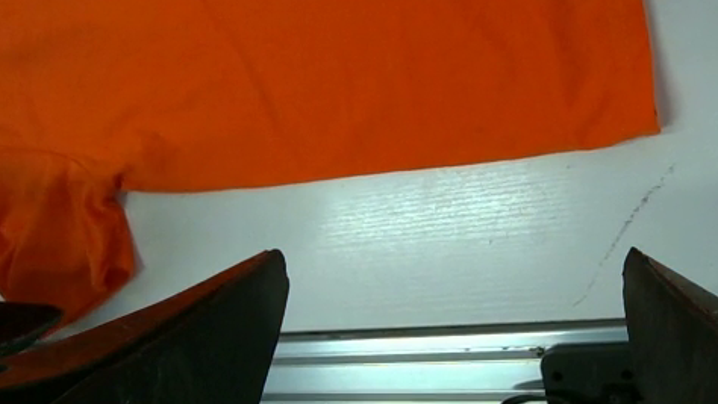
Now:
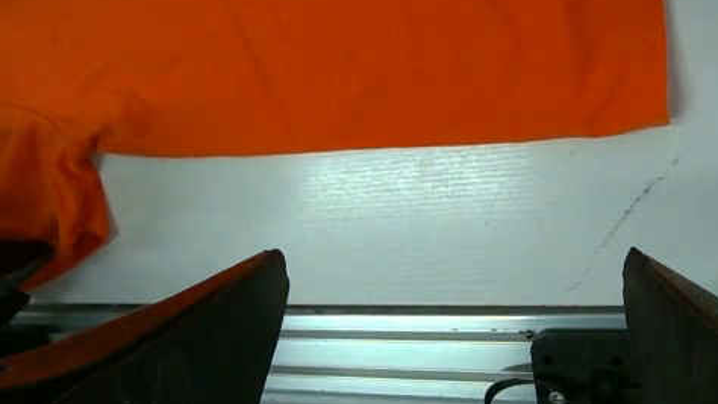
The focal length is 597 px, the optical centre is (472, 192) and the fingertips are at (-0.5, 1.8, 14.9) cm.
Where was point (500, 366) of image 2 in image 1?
[511, 385]
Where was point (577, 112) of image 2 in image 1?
[569, 127]
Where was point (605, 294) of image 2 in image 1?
[610, 306]
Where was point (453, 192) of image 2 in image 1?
[456, 212]
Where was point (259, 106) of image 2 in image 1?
[270, 139]
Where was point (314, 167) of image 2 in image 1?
[324, 195]
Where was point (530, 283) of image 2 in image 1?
[537, 299]
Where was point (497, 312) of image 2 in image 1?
[506, 330]
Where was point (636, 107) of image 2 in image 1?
[626, 118]
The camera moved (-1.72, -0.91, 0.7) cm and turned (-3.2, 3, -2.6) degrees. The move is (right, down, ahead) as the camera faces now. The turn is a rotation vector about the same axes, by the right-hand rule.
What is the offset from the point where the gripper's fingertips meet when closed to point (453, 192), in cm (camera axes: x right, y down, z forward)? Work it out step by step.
In image 1: (456, 212)
Lens distortion: small
Without the rotation = (456, 212) rotated by (3.2, -3, 2.6) degrees = (425, 177)
Disparity in x = 425 − 453 = -28 px
Pixels from centre = 425 − 472 = -47 px
Depth = (focal length × move right − pixels from centre × move ahead) / disparity = (597 × (-1.72) − (-47) × 0.7) / (-28) = (-1026.84 − (-32.9)) / (-28) = -993.94 / (-28) = 35.5 cm
Right of the camera = (x − centre x) × depth / focal length = (453 − 472) × 35.5 / 597 = -1.1 cm
Down from the camera = (y − centre y) × depth / focal length = (192 − 192) × 35.5 / 597 = 0.0 cm
From the fingertips = (right, down, depth) − fingertips = (-1.1, 0.0, 35.5) − (-0.5, 1.8, 14.9) = (-0.6, -1.8, 20.6) cm
Between the fingers? no
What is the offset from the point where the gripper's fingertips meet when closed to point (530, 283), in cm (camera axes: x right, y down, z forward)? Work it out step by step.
In image 1: (537, 299)
Lens distortion: small
Without the rotation = (537, 299) rotated by (3.2, -3, 2.6) degrees = (501, 267)
Disparity in x = 501 − 530 = -29 px
Pixels from centre = 501 − 472 = 29 px
Depth = (focal length × move right − pixels from centre × move ahead) / disparity = (597 × (-1.72) − 29 × 0.7) / (-29) = (-1026.84 − 20.3) / (-29) = -1047.14 / (-29) = 36.1 cm
Right of the camera = (x − centre x) × depth / focal length = (530 − 472) × 36.1 / 597 = 3.5 cm
Down from the camera = (y − centre y) × depth / focal length = (283 − 192) × 36.1 / 597 = 5.5 cm
From the fingertips = (right, down, depth) − fingertips = (3.5, 5.5, 36.1) − (-0.5, 1.8, 14.9) = (4.0, 3.7, 21.2) cm
Between the fingers? no
